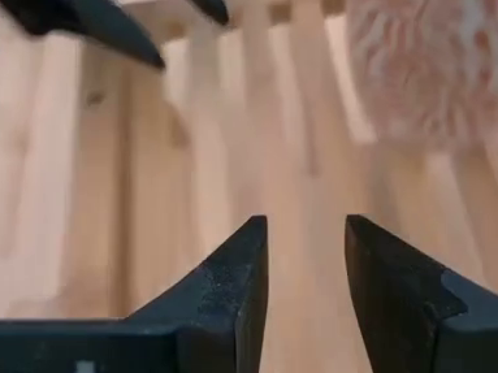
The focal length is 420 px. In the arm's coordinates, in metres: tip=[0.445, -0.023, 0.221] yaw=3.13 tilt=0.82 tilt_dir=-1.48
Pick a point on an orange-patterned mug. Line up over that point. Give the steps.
Orange-patterned mug: pixel (492, 4)
Where the gripper would land: (313, 274)
Error right in the image ≈ 0.039 m
Error up in the image ≈ 0.034 m
Image right, in the arm's axes = (cos(yaw), sin(yaw)) = (cos(3.13), sin(3.13)) = (-1.000, 0.012)
Image up, in the arm's axes = (-sin(yaw), cos(yaw)) = (-0.012, -1.000)
Move = error right × image right + error up × image up = 0.039 × (-1.000, 0.012) + 0.034 × (-0.012, -1.000) = (-0.039, -0.034) m
Goal = tip + move = (0.445, -0.023) + (-0.039, -0.034) = (0.406, -0.057) m
Distance to move = √((-0.039)² + (-0.034)²) = 0.052 m
Lined up before moving (within 0.02 m)? 0.052 ≥ 0.02, so no
